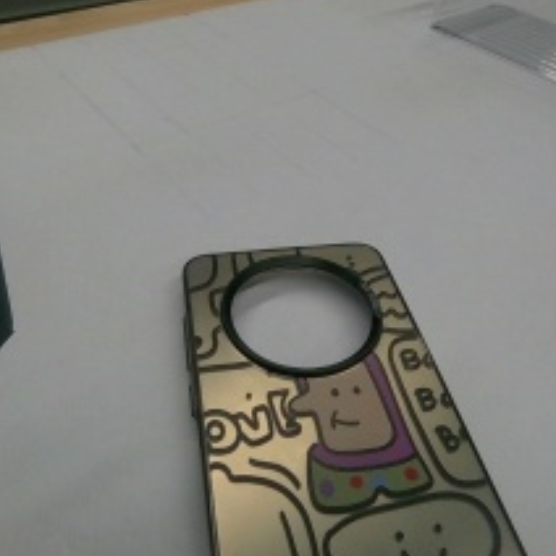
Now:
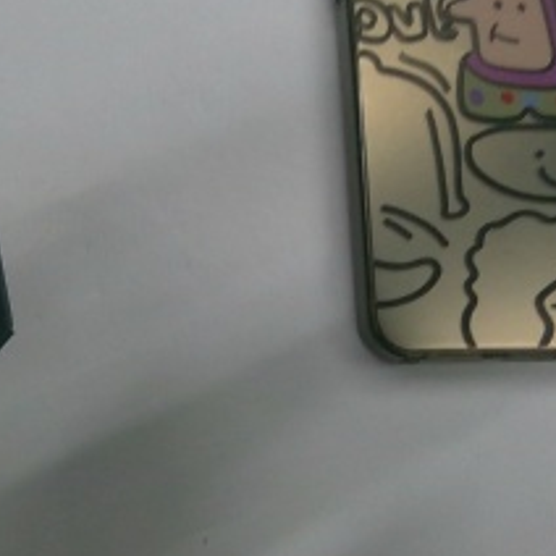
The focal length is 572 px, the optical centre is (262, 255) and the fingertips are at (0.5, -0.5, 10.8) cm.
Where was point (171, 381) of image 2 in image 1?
out of view
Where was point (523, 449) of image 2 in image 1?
out of view
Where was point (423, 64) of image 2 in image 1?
[272, 465]
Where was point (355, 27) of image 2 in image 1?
[205, 440]
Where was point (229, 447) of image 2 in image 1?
out of view
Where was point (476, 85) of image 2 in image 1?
[324, 475]
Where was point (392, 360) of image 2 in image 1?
out of view
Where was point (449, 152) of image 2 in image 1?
[307, 554]
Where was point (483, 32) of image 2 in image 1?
[325, 421]
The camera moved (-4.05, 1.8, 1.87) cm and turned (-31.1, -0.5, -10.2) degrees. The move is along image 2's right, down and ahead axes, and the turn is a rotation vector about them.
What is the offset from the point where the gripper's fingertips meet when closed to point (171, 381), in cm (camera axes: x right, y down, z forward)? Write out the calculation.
In image 1: out of view, so can't triangulate
Estimated depth ≈ 12.8 cm
Right of the camera = (x − centre x) × depth ÷ focal length = (171 − 262) × 12.8 ÷ 572 = -2.0 cm
Down from the camera = (y − centre y) × depth ÷ focal length = (381 − 255) × 12.8 ÷ 572 = 2.8 cm
From the fingertips = (right, down, depth) − fingertips = (-2.0, 2.8, 12.8) − (0.5, -0.5, 10.8) = (-2.5, 3.3, 2.0) cm
Between the fingers? no
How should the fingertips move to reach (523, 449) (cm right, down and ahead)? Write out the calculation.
In image 1: out of view, so can't triangulate
Estimated depth ≈ 13.4 cm
Right of the camera = (x − centre x) × depth ÷ focal length = (523 − 262) × 13.4 ÷ 572 = 6.1 cm
Down from the camera = (y − centre y) × depth ÷ focal length = (449 − 255) × 13.4 ÷ 572 = 4.5 cm
From the fingertips = (right, down, depth) − fingertips = (6.1, 4.5, 13.4) − (0.5, -0.5, 10.8) = (5.6, 5.0, 2.6) cm
Between the fingers? no
